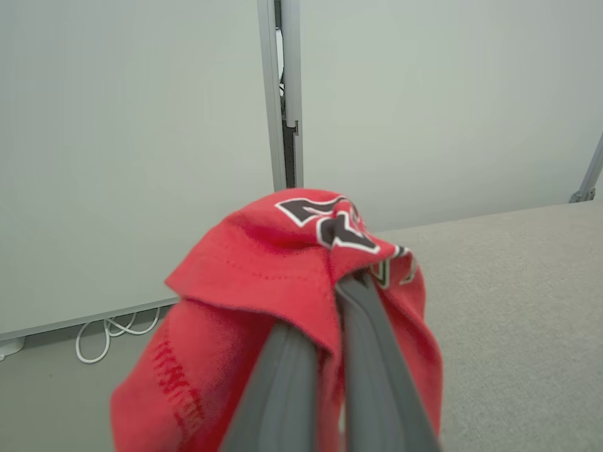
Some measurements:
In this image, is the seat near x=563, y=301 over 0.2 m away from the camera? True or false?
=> True.
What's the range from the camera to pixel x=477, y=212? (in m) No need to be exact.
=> 0.96
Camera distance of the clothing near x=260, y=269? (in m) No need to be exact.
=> 0.08
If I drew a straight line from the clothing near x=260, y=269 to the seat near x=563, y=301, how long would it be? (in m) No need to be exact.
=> 0.44
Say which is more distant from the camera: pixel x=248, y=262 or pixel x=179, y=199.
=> pixel x=179, y=199
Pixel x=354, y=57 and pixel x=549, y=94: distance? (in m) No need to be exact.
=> 0.63
